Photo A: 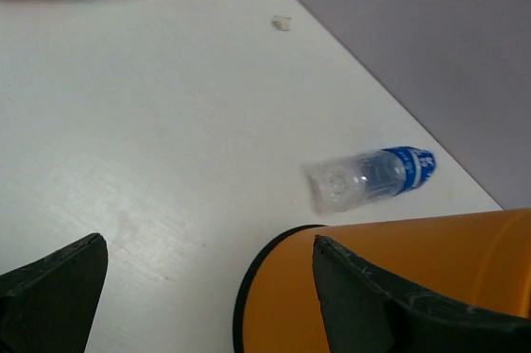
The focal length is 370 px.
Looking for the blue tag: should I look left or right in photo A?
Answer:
right
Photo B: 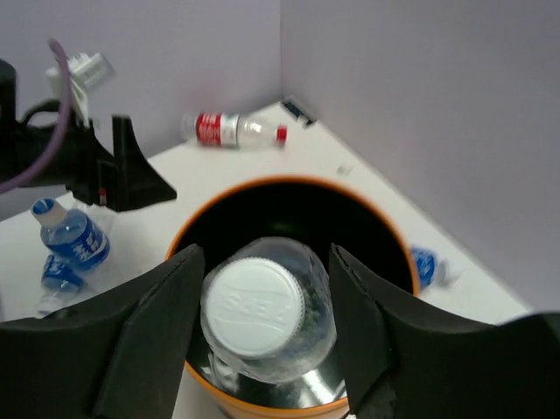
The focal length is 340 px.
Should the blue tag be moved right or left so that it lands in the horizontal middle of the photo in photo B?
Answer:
right
